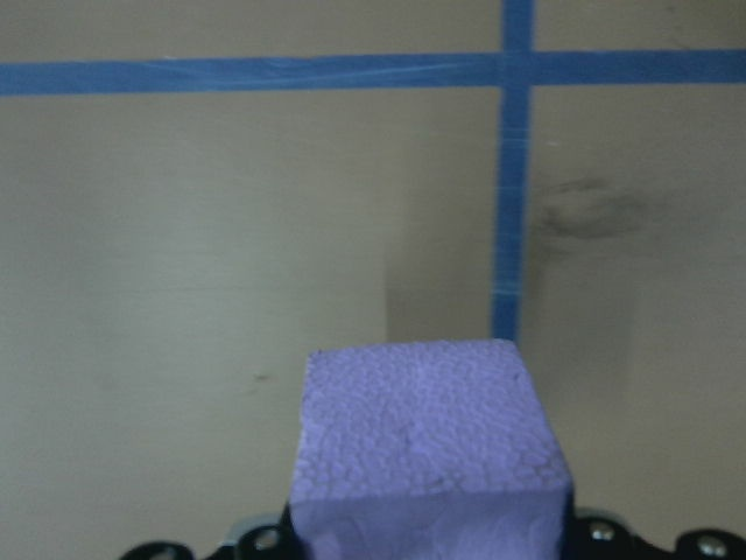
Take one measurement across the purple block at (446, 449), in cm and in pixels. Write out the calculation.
True span: about 5.9 cm
Edges: (298, 449), (560, 449)
Span in pixels = 560 - 298 = 262 px
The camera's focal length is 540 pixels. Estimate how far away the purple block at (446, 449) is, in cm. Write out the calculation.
Distance = focal length * true span / span in pixels = 540 * 5.9 / 262 = 12.2 cm
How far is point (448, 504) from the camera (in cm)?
11.3
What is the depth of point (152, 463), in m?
0.226
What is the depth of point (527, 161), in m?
0.180
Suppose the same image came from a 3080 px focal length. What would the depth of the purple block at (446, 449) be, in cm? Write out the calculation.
Distance = focal length * true span / span in pixels = 3080 * 5.9 / 262 = 69.4 cm
